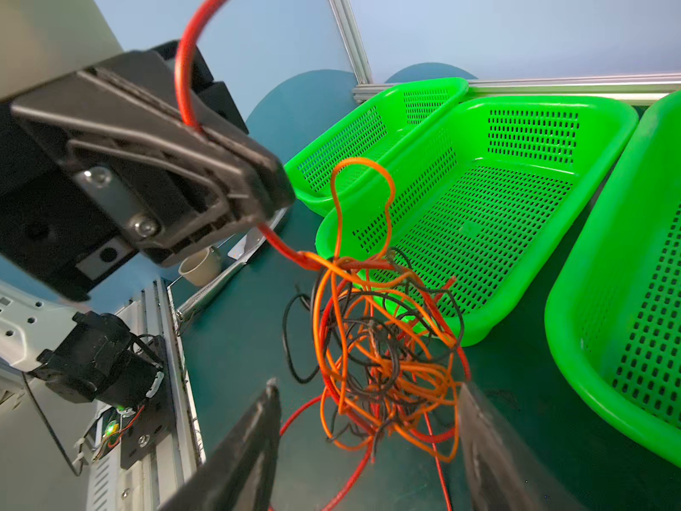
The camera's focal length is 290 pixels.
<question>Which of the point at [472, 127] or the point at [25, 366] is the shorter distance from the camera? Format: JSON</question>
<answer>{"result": "point at [25, 366]"}</answer>
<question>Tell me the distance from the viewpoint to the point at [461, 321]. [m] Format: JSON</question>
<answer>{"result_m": 0.24}</answer>
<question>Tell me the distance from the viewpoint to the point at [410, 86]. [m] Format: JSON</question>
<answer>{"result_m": 0.63}</answer>
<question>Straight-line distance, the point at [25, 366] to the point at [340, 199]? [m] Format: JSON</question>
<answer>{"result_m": 0.41}</answer>
